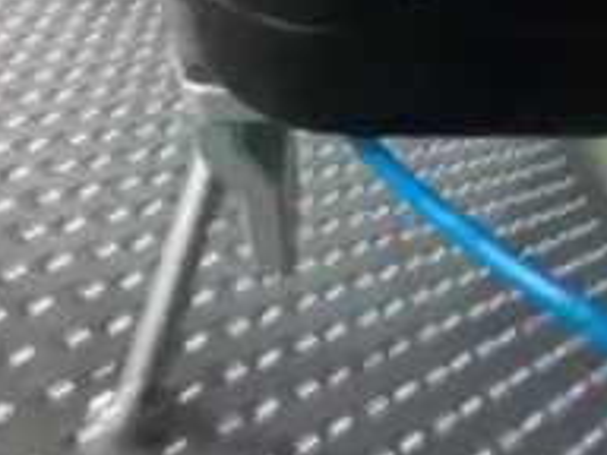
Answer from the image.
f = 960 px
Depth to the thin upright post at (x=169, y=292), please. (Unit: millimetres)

210 millimetres

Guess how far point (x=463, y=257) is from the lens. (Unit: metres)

0.345 metres

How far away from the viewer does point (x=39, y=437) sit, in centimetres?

21.5 centimetres

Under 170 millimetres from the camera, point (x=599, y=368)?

nope

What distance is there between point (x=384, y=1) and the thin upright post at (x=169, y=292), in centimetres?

13.8 centimetres

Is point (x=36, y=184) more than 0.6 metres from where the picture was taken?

nope

